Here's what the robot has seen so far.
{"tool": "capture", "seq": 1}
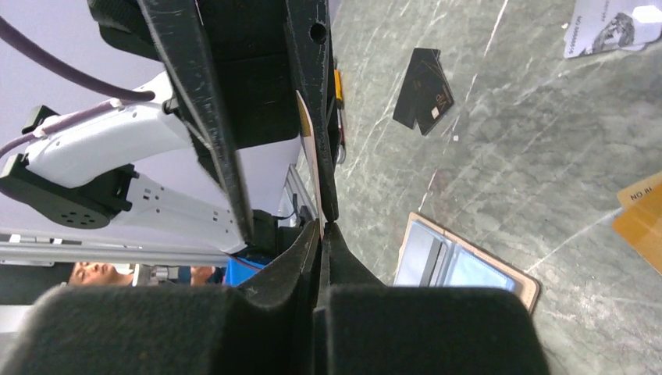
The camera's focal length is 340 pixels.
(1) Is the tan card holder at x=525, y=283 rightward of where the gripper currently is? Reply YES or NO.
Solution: YES
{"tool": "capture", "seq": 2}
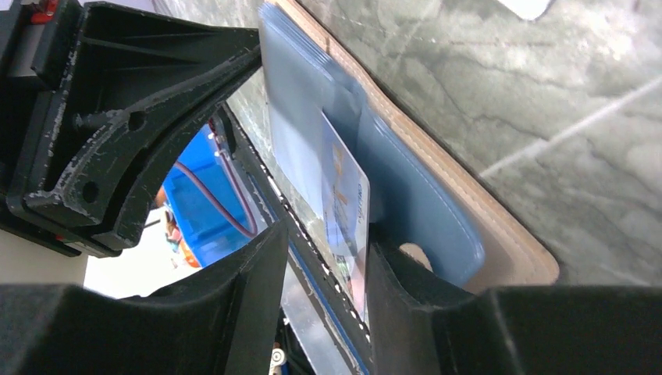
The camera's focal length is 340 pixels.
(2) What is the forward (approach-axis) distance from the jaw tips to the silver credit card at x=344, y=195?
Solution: 5 millimeters in the pointing direction.
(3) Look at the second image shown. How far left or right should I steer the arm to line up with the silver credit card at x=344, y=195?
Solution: Something like 9 millimeters to the right.
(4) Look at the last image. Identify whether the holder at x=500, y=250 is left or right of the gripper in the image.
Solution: My answer: right.
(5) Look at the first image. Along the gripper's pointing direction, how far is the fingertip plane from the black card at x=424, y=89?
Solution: About 252 millimeters.
